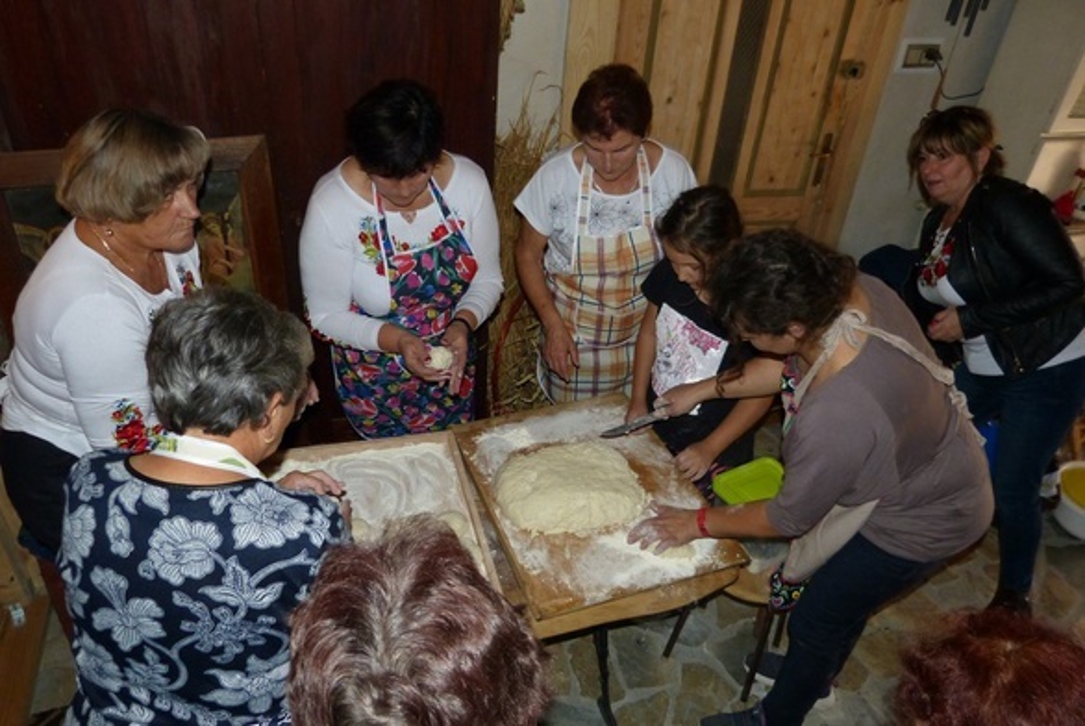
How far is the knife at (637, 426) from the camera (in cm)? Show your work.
Edge pixels: (601, 438), (659, 415)
True size across the line of sight ~ 21.1 cm
Size in pixels = sqrt((659 - 601)**2 + (438 - 415)**2) = 62 px
Focal length ~ 720 px
Depth = focal length * true size / size in pixels = 720 * 21.1 / 62 = 245.0 cm
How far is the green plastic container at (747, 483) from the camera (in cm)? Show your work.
Edge pixels: (713, 492), (783, 469)
True size across the line of sight ~ 26.5 cm
Size in pixels = sqrt((783 - 713)**2 + (492 - 469)**2) = 74 px
Depth = focal length * true size / size in pixels = 720 * 26.5 / 74 = 257.8 cm
